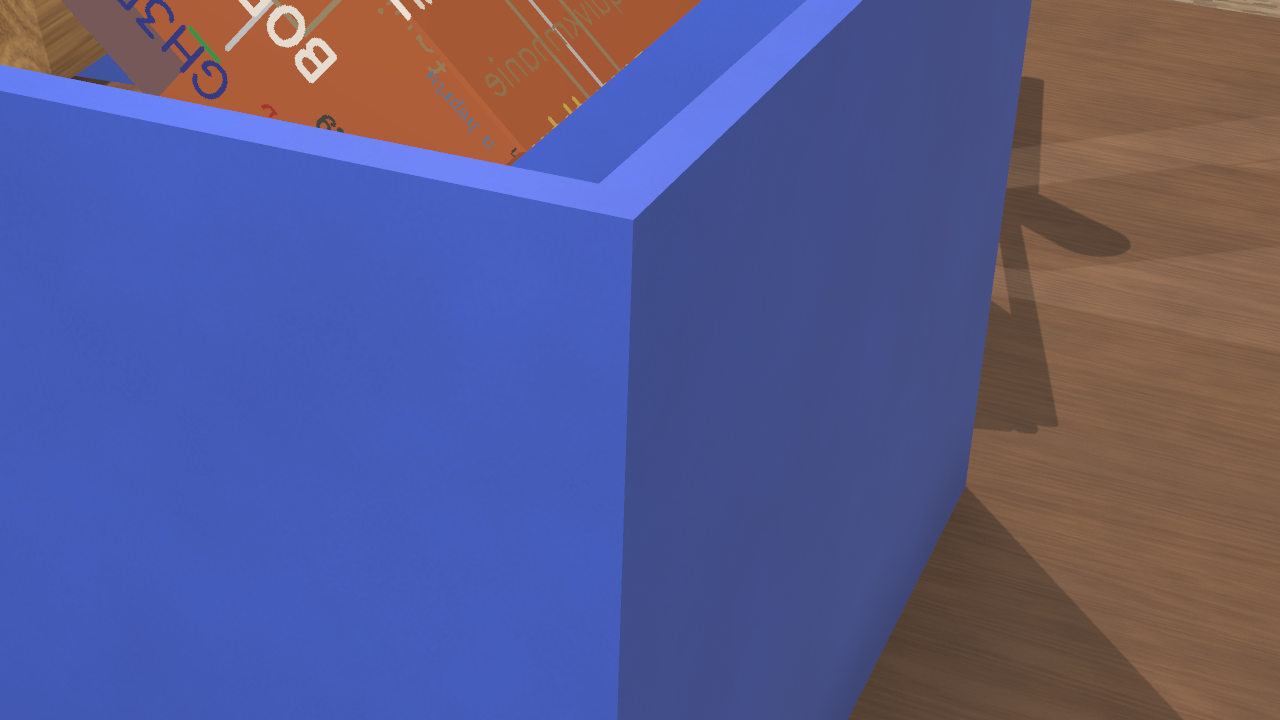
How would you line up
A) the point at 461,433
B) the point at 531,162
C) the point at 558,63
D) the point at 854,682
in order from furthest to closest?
1. the point at 531,162
2. the point at 854,682
3. the point at 558,63
4. the point at 461,433

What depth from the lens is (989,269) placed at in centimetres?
57.5

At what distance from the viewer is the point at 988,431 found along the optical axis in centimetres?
65.5

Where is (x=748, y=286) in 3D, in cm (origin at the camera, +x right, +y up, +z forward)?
(1.9, 1.3, 33.6)

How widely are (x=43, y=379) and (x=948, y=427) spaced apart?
0.31 metres

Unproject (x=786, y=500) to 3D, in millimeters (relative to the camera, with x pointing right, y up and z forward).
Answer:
(31, -30, 397)

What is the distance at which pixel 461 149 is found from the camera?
364 mm

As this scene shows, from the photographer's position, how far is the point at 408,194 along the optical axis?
0.29 m

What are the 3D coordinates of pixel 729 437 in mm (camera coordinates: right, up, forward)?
(17, -14, 346)

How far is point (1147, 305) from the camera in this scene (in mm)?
745

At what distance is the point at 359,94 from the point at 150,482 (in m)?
0.09

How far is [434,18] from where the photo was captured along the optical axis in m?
0.36

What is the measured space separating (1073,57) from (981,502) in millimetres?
454

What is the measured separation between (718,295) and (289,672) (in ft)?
0.35

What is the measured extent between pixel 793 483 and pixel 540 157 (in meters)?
0.25

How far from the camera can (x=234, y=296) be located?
12.22 inches

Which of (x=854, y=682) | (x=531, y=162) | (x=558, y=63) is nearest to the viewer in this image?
(x=558, y=63)

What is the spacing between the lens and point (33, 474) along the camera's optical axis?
0.35 meters

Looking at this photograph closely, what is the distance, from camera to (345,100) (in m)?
0.37

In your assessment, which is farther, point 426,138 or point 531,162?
point 531,162

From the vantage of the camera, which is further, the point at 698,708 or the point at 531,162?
the point at 531,162

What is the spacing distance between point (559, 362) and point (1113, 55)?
780 millimetres
